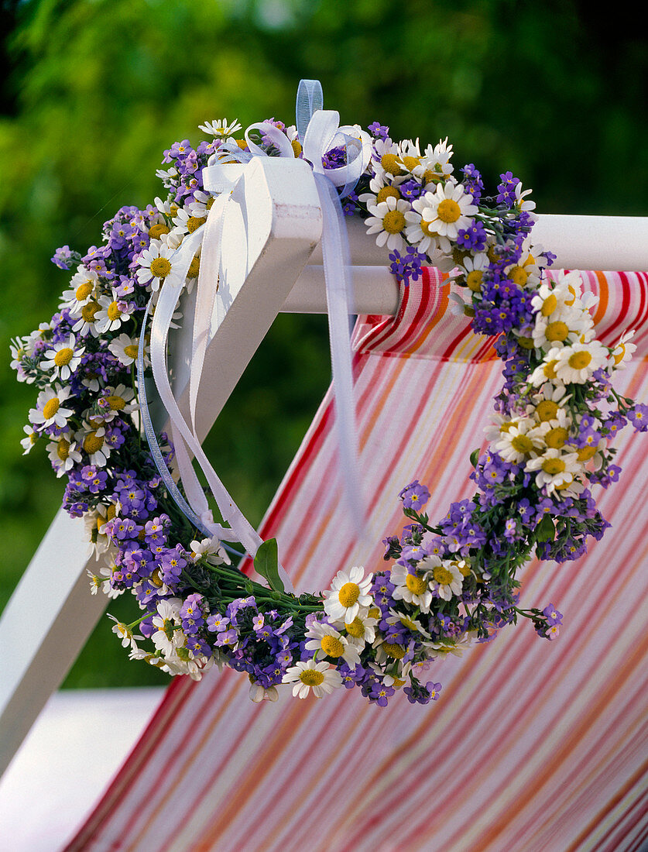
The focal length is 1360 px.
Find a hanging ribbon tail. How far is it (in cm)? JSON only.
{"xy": [341, 346], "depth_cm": 62.2}
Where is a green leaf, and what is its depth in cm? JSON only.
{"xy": [269, 564], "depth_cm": 69.8}
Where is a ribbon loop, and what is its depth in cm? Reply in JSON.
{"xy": [307, 104], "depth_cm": 68.6}
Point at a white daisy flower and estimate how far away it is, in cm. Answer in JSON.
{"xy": [450, 212], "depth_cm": 64.9}
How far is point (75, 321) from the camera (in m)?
0.754
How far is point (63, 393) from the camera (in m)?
0.745
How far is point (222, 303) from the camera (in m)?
0.660
